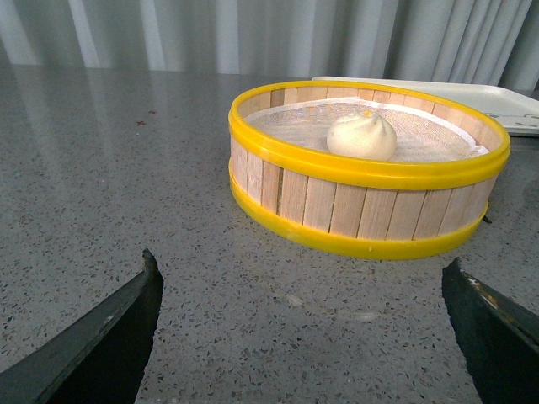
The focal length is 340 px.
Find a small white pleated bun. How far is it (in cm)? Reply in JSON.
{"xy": [361, 137], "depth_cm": 26.0}
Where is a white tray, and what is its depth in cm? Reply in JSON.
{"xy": [496, 106], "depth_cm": 60.0}
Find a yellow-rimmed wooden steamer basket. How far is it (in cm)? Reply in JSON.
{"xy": [361, 206], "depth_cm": 19.8}
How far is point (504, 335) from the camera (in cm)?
7.7
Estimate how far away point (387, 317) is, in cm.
17.7
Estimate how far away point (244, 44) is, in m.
0.699
